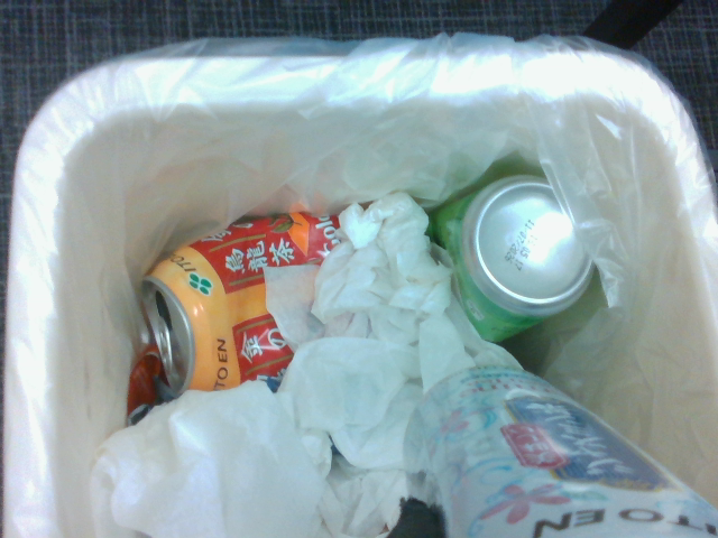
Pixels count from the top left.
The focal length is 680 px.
lens-to-spot at pixel 399,216 distance	31 cm
real distance the green can at 509,258 to the spot at pixel 296,79	10 cm
range to the green can at 509,258	26 cm
the spot at pixel 296,79 depth from viewpoint	22 cm
the spot at pixel 527,290 range from camera	26 cm
distance between the spot at pixel 399,216 and the spot at pixel 494,251	6 cm
distance between the spot at pixel 527,290 and the spot at pixel 524,233	2 cm
the spot at pixel 524,233-to-spot at pixel 454,24 depth gap	19 cm
